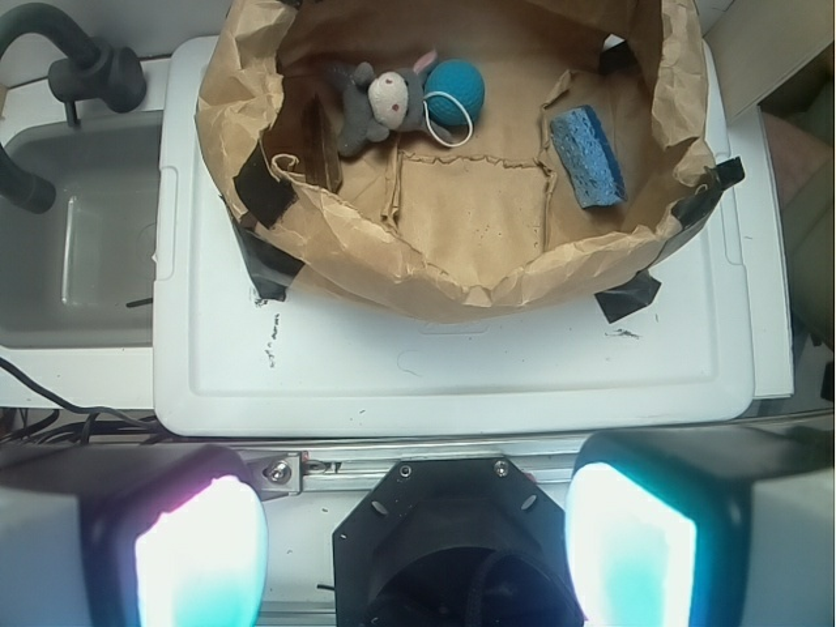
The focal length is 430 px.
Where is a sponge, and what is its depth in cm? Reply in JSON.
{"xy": [587, 157], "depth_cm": 27.2}
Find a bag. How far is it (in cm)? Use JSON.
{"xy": [391, 267], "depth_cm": 16.8}
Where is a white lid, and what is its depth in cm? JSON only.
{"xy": [457, 367], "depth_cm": 28.9}
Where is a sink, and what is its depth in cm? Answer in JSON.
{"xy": [77, 235], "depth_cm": 35.0}
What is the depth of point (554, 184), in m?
0.29
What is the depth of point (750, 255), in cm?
29.2
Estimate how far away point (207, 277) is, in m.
0.30
